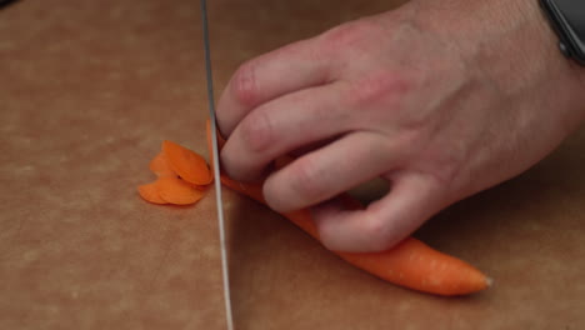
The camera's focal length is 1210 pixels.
Operator: Along whichever side is longest, how long is the orange carrot at 393,260? (in meters)
Robot: About 0.135 m.
Operator: What's the actual width across the orange carrot at 393,260? (in meters)
Robot: About 0.022 m.
